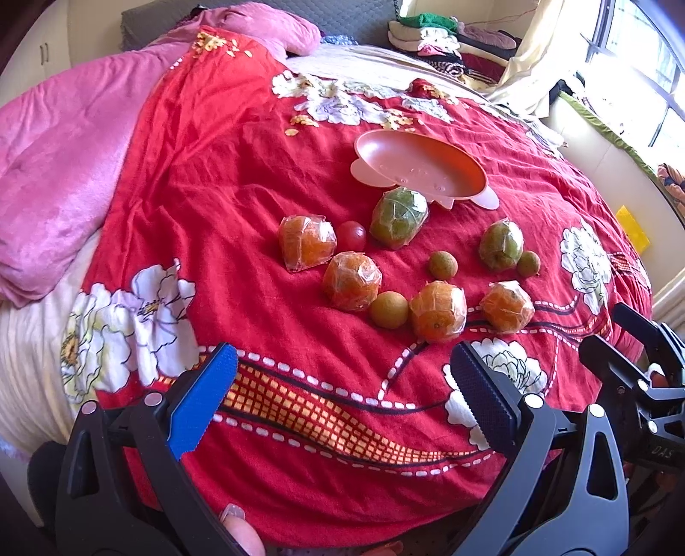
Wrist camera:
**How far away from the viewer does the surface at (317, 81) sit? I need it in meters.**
0.464 m

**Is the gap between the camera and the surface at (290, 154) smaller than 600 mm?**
Yes

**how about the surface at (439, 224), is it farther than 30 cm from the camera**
No

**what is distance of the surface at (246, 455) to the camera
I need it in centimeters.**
11.8 cm

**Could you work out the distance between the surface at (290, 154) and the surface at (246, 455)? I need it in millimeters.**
274 mm

